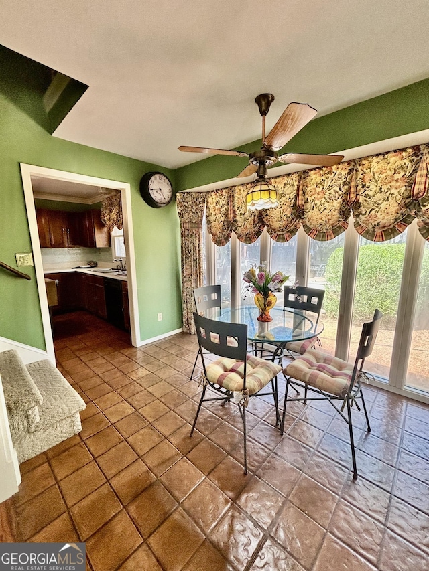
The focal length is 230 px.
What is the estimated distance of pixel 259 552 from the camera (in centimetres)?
109

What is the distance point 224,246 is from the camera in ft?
11.4

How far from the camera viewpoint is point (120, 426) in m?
1.88

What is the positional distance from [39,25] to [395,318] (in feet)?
10.6

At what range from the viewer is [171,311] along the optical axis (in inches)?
146

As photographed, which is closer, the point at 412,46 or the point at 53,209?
the point at 412,46

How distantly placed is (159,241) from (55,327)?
8.38 feet

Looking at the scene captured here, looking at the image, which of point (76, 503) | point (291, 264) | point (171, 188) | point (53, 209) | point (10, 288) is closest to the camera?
point (76, 503)

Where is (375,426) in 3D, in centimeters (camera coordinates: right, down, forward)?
(128, 112, 185)

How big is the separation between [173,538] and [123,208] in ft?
10.1

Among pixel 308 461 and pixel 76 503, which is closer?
pixel 76 503

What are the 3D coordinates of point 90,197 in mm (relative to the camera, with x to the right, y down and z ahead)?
(-2582, -1847, 4887)

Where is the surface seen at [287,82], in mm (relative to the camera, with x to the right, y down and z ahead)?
(483, -1354, 1555)

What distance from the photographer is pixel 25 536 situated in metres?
1.14

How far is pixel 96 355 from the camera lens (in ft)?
10.2

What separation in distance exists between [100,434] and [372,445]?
2.02 metres

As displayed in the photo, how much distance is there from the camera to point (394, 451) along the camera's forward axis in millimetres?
1629

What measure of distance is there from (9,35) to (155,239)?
227 cm

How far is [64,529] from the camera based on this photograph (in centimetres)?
117

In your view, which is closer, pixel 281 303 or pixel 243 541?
pixel 243 541

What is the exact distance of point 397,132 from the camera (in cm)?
170

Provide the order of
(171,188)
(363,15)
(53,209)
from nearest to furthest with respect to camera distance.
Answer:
(363,15) < (171,188) < (53,209)

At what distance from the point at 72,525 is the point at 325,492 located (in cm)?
138
